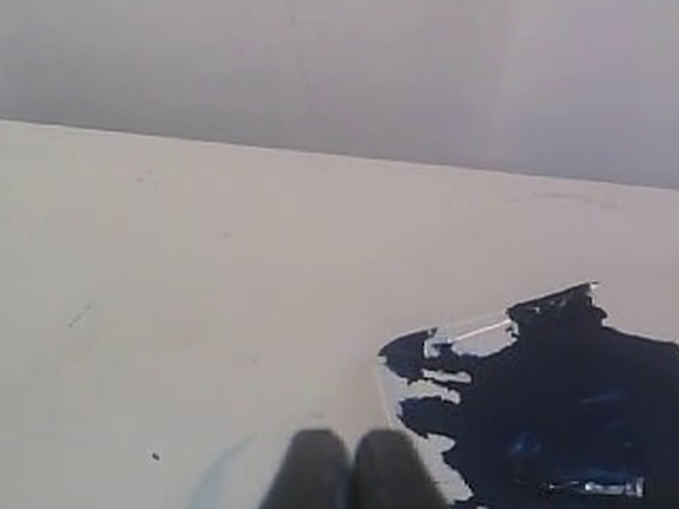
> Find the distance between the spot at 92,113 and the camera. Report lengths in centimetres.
111.9 cm.
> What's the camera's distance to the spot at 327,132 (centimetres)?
100.5 cm.
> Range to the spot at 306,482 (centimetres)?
10.5 cm.
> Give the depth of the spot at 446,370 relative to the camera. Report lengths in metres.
0.642 m.
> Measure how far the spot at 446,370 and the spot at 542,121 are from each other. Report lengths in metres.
0.329 m.
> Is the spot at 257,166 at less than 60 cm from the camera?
No.
